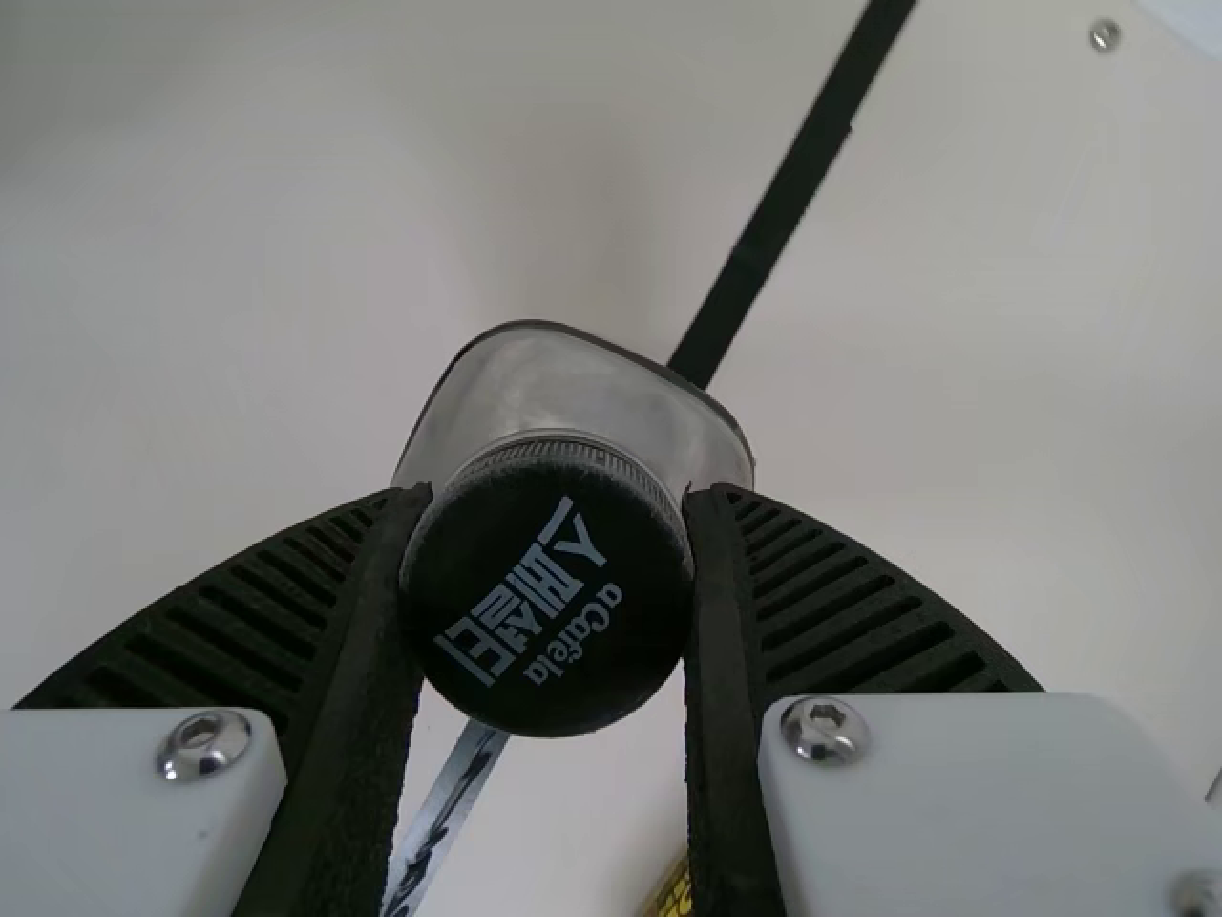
**Question:** For my lab report, what is the width of the black cap? A rough figure will do.
**Answer:** The black cap: about 0.04 m.

**Question:** What's the z-distance of the black cap from the camera? A rough figure will do.
**Answer:** Maybe 0.10 m.

